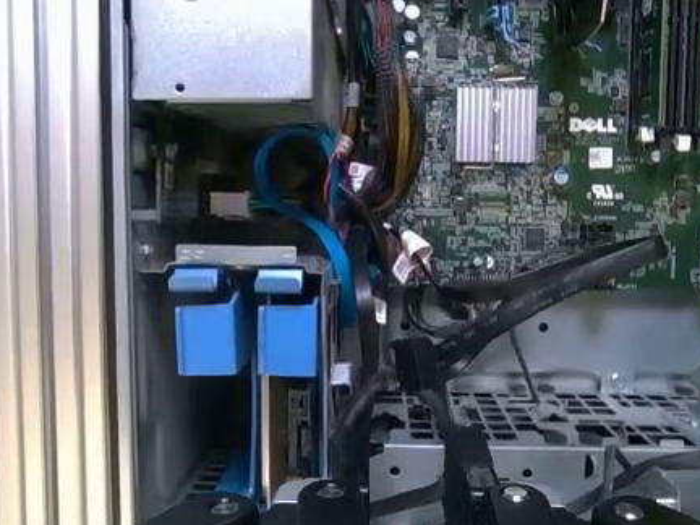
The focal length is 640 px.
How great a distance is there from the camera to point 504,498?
0.114 metres

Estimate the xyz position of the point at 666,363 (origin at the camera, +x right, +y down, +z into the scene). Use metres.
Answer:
(0.188, 0.060, 0.376)

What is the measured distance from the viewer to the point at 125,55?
217 mm

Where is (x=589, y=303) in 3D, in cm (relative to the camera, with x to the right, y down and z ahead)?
(14.0, 2.4, 37.4)

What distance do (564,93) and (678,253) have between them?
0.111 m

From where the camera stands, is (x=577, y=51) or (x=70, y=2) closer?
(x=577, y=51)

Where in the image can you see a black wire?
(409, 362)

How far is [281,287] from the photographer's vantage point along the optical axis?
22.5cm

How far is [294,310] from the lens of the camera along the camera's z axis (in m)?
0.231

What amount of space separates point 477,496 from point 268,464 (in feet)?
0.448

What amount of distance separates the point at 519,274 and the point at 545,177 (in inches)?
2.21

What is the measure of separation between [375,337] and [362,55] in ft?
0.518

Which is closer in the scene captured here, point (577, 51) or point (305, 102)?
point (305, 102)

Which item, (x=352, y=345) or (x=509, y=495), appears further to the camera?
(x=352, y=345)

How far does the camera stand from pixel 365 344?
267mm

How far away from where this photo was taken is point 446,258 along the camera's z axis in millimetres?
362

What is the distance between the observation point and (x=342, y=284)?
271 mm

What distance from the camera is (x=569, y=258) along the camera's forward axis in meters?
0.356
